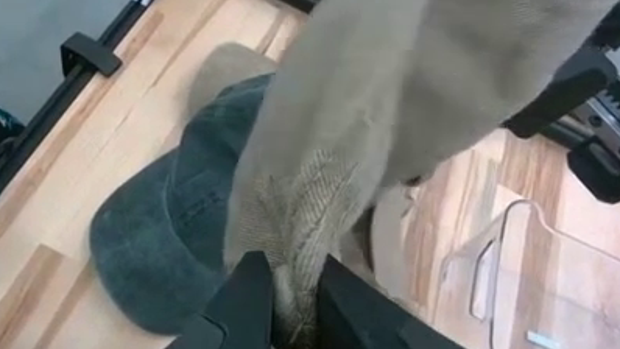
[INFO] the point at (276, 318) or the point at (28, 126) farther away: The point at (28, 126)
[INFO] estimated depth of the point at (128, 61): 52 cm
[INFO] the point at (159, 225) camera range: 40 cm
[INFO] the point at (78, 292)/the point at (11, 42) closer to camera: The point at (78, 292)
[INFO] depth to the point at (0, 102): 125 cm
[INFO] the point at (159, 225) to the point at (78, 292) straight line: 9 cm
